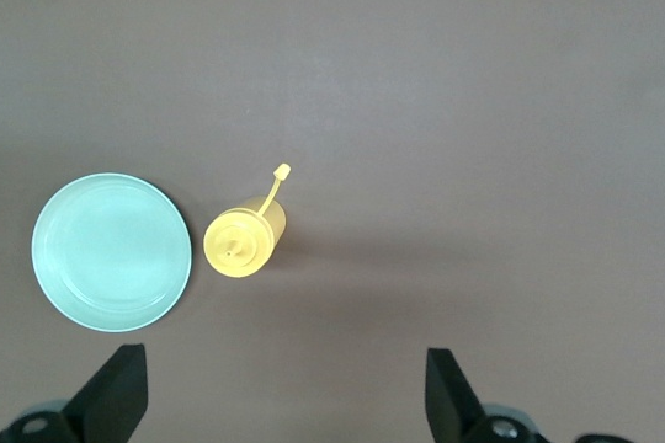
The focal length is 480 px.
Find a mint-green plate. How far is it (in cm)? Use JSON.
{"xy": [112, 239], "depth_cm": 59.9}
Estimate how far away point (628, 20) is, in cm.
57.9
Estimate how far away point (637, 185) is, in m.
0.593
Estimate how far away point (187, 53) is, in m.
0.589
